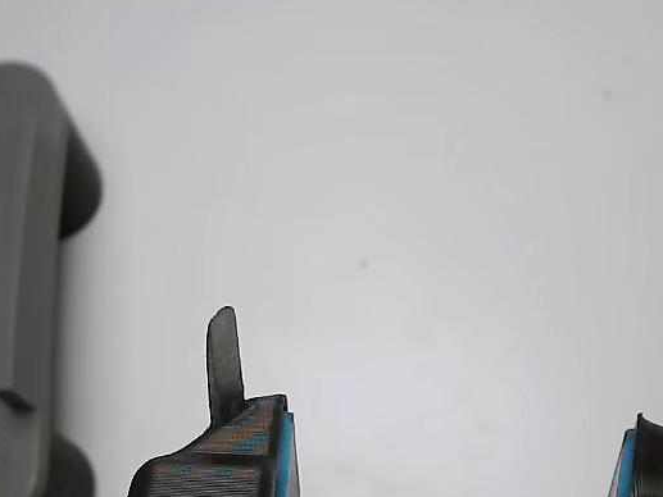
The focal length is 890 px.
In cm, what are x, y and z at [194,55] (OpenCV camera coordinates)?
(-5.6, -7.8, 34.8)

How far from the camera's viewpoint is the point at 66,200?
306 millimetres

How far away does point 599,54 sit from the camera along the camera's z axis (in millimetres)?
335

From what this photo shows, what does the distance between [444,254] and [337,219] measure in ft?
0.129

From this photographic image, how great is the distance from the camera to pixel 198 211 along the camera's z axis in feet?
1.040

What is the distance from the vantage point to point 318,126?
0.328 m

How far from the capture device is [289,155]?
1.063ft

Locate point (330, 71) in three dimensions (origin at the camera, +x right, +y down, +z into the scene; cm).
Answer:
(-0.1, -6.9, 33.9)

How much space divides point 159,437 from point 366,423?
0.069 metres

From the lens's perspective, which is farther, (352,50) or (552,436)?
(352,50)

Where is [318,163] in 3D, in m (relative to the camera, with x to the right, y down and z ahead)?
(-0.005, -0.031, 0.322)

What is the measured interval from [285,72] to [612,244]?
141mm

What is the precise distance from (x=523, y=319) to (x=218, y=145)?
12.9 cm

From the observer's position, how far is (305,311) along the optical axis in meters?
0.298

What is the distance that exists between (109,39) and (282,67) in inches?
3.12

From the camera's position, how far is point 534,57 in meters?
0.336

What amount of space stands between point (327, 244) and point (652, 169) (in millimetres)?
124

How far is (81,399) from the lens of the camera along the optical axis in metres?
0.290

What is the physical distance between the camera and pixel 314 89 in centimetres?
33.6
